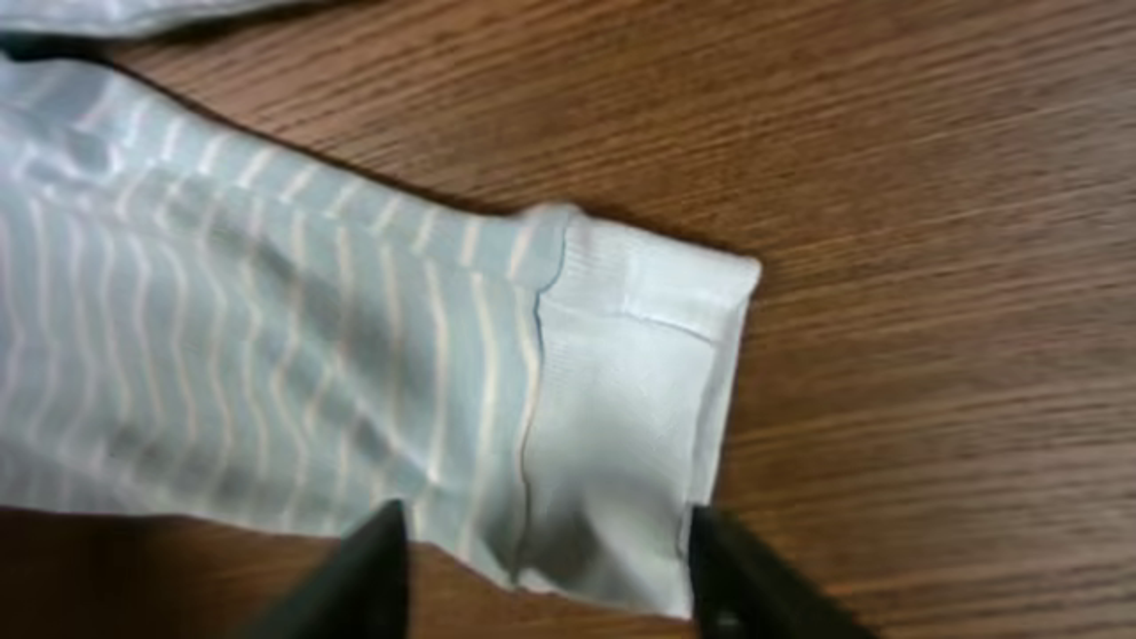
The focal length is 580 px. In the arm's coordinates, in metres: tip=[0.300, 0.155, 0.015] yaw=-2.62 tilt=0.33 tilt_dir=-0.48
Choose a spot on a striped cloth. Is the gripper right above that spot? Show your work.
Striped cloth: pixel (306, 347)
Spot straight below the gripper: (585, 465)
Gap right in the image ~ -0.063 m
Gap up in the image ~ 0.022 m
Image right, in the arm's axes = (cos(yaw), sin(yaw)) = (cos(-2.62), sin(-2.62)) = (-0.867, -0.498)
Image up, in the arm's axes = (-sin(yaw), cos(yaw)) = (0.498, -0.867)
Move = gap right * image right + gap up * image up = -0.063 * (-0.867, -0.498) + 0.022 * (0.498, -0.867) = (0.066, 0.012) m
Target = tip + move = (0.300, 0.155) + (0.066, 0.012) = (0.366, 0.167) m
Length of the move = sqrt(0.066**2 + 0.012**2) = 0.067 m
Lined up (within 0.02 m)? 0.067 >= 0.02, so no
